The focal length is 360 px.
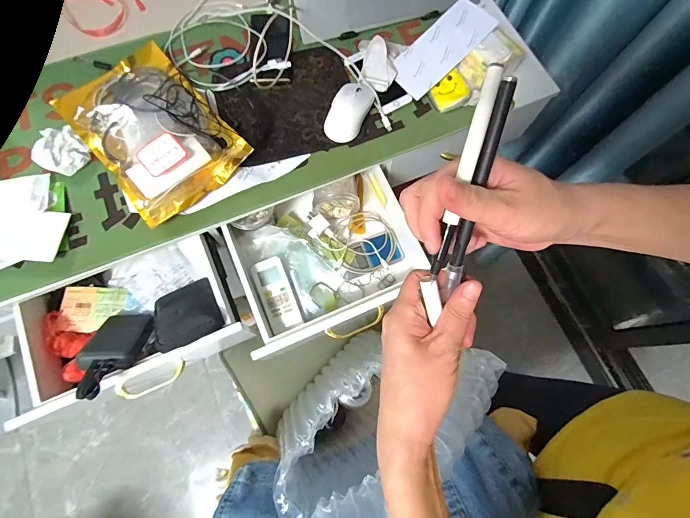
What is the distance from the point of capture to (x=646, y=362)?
1231 mm

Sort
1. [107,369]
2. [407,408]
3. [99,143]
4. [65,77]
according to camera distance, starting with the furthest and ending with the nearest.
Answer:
[65,77] → [99,143] → [107,369] → [407,408]

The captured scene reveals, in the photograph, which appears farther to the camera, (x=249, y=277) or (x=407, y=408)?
(x=249, y=277)

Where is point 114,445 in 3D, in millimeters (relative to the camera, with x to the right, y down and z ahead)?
(-738, 599, 1151)

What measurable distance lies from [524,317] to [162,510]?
1.397 meters

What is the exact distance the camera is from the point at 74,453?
3.689 ft

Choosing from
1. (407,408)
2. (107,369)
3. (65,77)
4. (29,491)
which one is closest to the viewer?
(407,408)

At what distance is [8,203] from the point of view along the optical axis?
0.537 meters

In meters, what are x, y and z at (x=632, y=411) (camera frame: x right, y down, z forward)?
(0.330, 0.175, 0.412)

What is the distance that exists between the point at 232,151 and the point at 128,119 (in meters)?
0.177

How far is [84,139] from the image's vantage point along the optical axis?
586 mm

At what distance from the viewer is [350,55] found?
0.675 metres

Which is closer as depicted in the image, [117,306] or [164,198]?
[164,198]

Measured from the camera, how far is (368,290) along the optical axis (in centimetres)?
66.0

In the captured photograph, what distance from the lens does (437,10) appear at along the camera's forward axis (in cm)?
70.1

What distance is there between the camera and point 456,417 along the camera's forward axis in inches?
15.00

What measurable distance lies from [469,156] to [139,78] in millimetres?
641

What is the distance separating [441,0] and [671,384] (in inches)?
53.64

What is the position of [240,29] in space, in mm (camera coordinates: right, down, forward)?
(-196, -431, 675)

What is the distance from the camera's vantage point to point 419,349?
23.5 centimetres

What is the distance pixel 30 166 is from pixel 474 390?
2.376 ft

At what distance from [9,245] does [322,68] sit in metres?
0.571

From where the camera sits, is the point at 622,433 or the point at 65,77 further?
the point at 65,77
